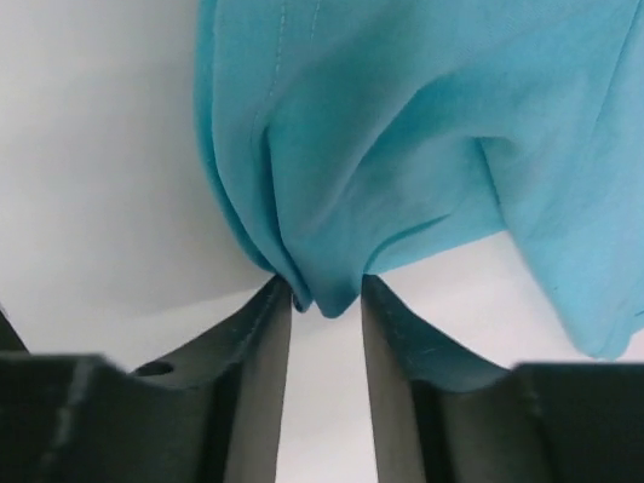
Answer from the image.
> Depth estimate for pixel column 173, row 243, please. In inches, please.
It's roughly 6.1 in from the lens.
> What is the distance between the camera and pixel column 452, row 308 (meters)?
Somewhere near 0.215 m.
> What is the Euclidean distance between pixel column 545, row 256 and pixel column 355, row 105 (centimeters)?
10.6 cm or so.
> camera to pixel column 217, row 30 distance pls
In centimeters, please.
The camera is 12.1 cm from pixel column 217, row 30.
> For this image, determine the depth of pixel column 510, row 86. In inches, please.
Estimated at 5.6 in.
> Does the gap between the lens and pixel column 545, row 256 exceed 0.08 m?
Yep.
